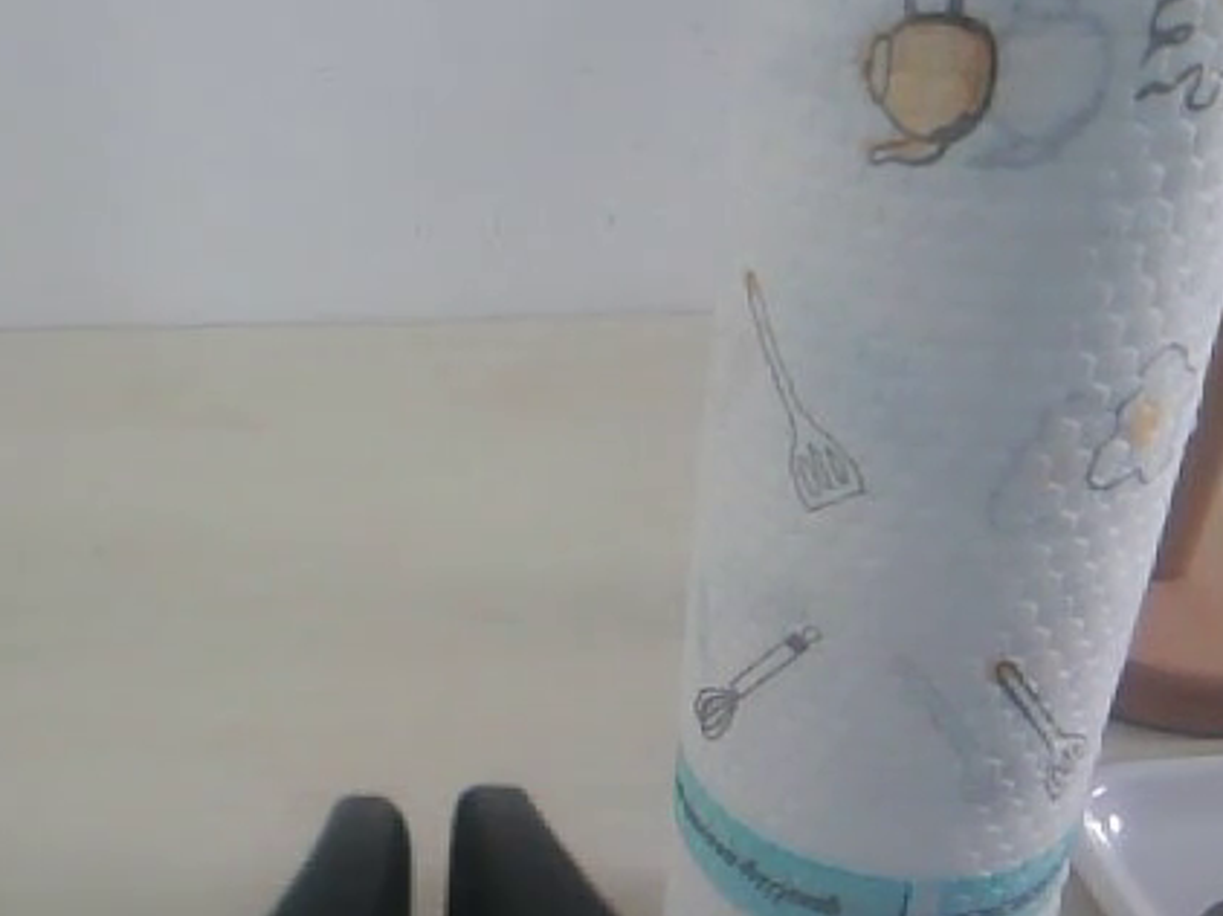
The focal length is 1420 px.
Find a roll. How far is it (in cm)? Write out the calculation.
Location: (960, 589)
Endpoints: (704, 429), (1156, 558)
Apparent span = √((1156 − 704)² + (558 − 429)²) = 470 px
Physical span ≈ 7.5 cm
Depth = focal length × physical span ÷ apparent span = 1420 × 7.5 ÷ 470 = 22.7 cm
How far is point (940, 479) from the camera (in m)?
0.218
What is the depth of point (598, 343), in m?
0.655
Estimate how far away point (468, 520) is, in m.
0.522
